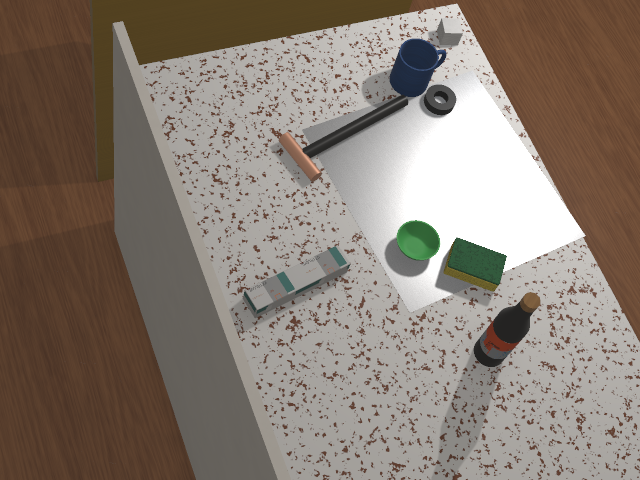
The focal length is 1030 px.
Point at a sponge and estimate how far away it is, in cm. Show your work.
Location: (475, 264)
Opposite edges: (449, 254), (501, 274)
Apparent span = √((501 − 449)² + (274 − 254)²) = 56 px
True span ≈ 10.7 cm
Distance from the camera = focal length × true span / apparent span = 1030 × 10.7 / 56 = 196.8 cm
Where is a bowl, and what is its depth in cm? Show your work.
Location: (418, 240)
Opposite edges: (397, 240), (439, 240)
Apparent span = 439 − 397 = 42 px
True span ≈ 8.2 cm
Distance from the camera = focal length × true span / apparent span = 1030 × 8.2 / 42 = 201.1 cm
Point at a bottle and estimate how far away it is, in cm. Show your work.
Location: (506, 331)
Opposite edges: (495, 317), (521, 339)
Apparent span = √((521 − 495)² + (339 − 317)²) = 34 px
True span ≈ 5.8 cm
Distance from the camera = focal length × true span / apparent span = 1030 × 5.8 / 34 = 175.7 cm
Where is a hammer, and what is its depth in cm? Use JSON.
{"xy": [336, 137], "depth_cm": 206.4}
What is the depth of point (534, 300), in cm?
172.2
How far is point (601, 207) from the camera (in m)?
3.000
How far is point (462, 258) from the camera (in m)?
1.966
